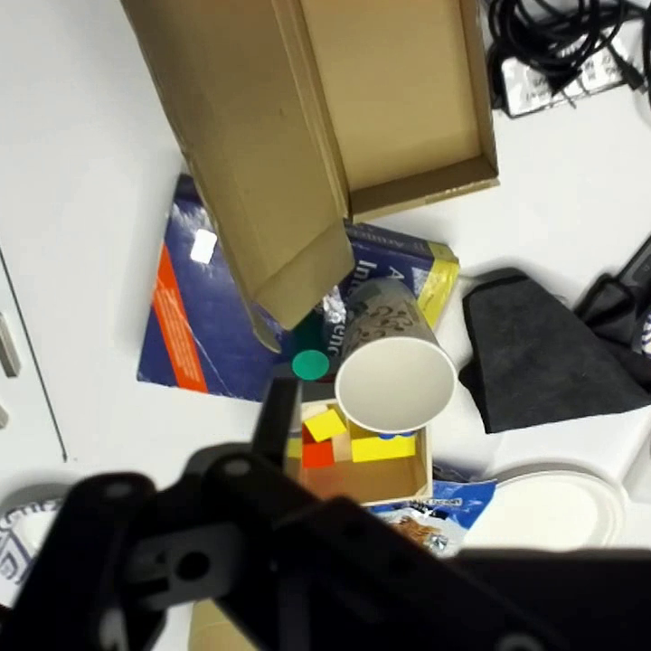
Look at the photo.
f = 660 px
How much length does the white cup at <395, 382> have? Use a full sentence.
Based on the photo, the length of the white cup at <395, 382> is estimated at 113 millimeters.
